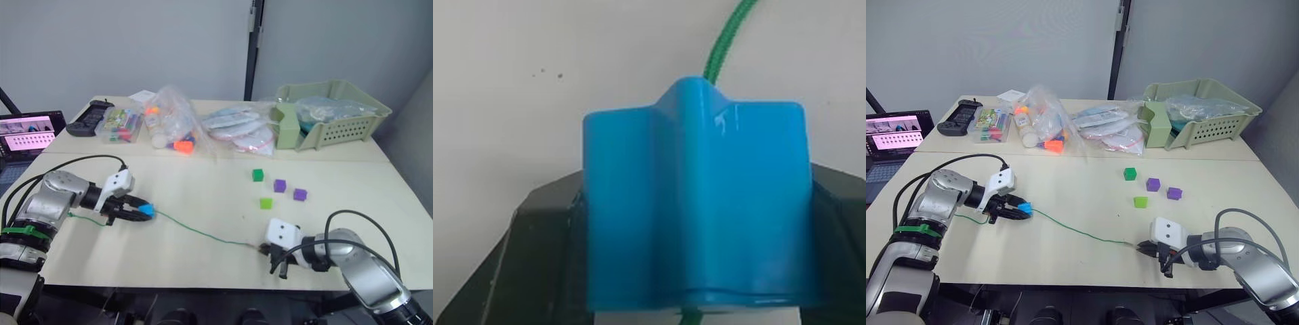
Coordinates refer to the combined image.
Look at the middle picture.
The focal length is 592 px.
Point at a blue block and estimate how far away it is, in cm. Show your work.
Position in the image: (696, 208)
Edge pixels: (696, 76), (702, 308)
Size in the image = √((702 − 696)² + (308 − 76)²) = 232 px
Real size ≈ 3.2 cm
Distance from the camera = focal length × real size / size in the image = 592 × 3.2 / 232 = 8.2 cm
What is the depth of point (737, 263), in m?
0.075
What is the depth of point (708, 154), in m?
0.080
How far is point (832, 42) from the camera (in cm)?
14.1
